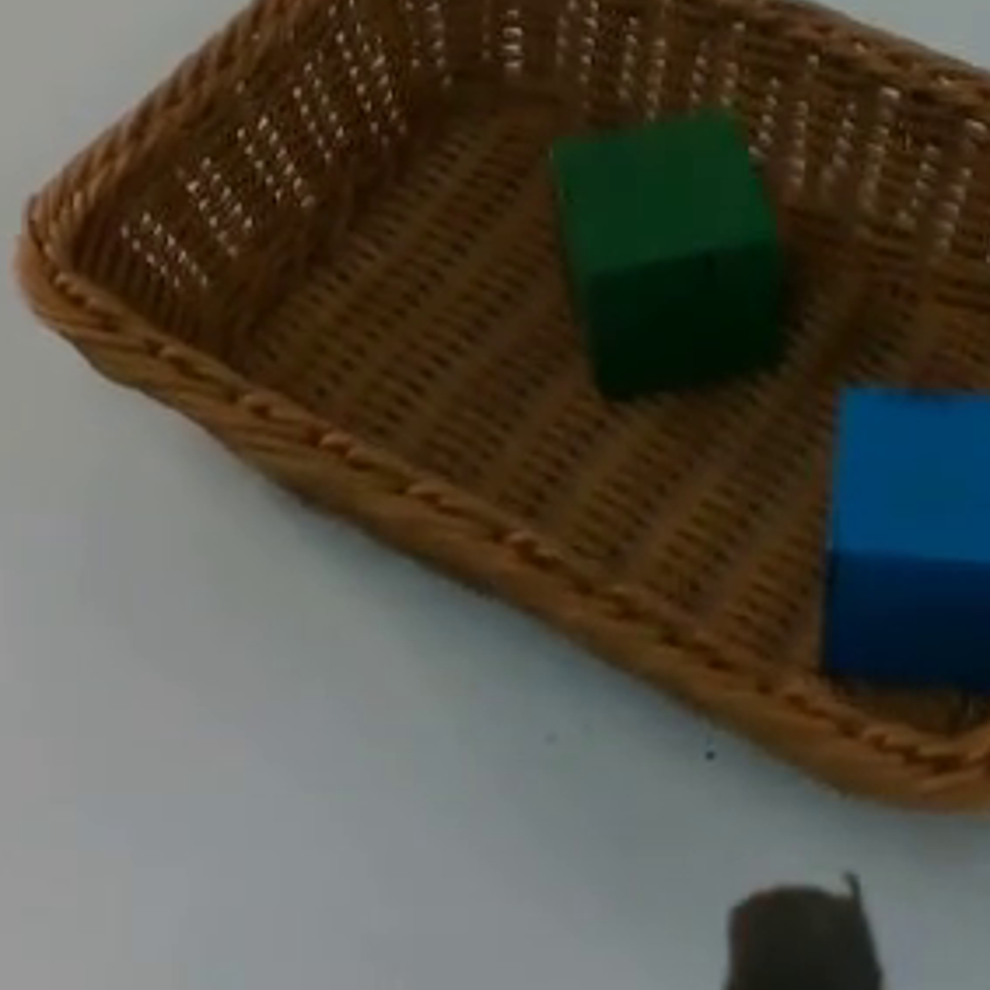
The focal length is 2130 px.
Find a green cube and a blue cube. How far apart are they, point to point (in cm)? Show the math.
Green cube: at (673, 243), depth ≈ 52.4 cm
Blue cube: at (942, 474), depth ≈ 47.7 cm
Offset in the image plane ≈ 8.2 cm
Depth offset = 52.4 - 47.7 = 4.7 cm
Total distance = √(offset in the image plane² + depth offset²) = √(8.2² + 4.7²) = 9.5 cm
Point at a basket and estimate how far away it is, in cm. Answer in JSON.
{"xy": [306, 246], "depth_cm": 59.4}
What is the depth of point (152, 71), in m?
0.66
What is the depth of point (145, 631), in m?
0.54
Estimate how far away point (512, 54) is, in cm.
62.3
